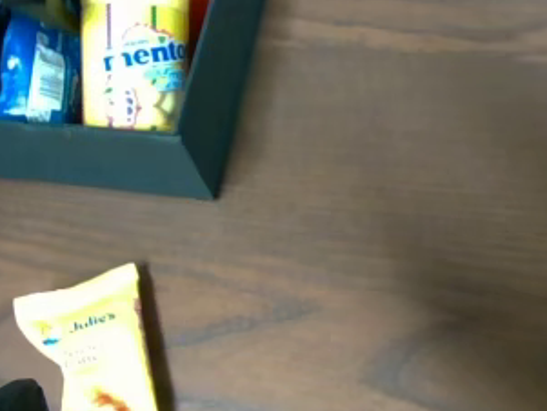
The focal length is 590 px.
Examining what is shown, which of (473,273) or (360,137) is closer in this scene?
(473,273)

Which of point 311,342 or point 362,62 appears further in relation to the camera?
point 362,62

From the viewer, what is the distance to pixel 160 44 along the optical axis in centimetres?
31.4

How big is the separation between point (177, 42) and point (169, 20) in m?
0.01

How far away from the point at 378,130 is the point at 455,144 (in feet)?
0.16

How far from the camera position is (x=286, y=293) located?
33.4cm

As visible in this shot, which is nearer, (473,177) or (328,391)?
(328,391)

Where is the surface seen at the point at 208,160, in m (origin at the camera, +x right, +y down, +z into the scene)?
(-0.036, -0.025, 0.339)

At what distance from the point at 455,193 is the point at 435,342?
3.55 inches

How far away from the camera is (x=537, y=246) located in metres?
0.32

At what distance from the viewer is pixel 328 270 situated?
0.34m

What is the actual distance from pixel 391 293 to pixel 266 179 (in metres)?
0.10

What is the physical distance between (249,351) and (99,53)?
0.18m

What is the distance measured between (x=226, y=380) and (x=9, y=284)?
144 mm

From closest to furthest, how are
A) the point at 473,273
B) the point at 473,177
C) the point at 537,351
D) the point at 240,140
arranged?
the point at 537,351
the point at 473,273
the point at 473,177
the point at 240,140

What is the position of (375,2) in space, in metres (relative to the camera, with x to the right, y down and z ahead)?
(0.073, -0.143, 0.412)

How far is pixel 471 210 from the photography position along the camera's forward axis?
33.9 cm

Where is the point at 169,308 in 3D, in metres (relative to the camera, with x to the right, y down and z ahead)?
(-0.058, 0.058, 0.341)

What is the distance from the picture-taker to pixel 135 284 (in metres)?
0.33

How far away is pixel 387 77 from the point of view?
1.263 ft

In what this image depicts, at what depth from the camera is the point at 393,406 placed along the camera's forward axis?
301 millimetres

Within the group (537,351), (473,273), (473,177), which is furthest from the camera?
(473,177)

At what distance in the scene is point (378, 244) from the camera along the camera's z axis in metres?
0.34
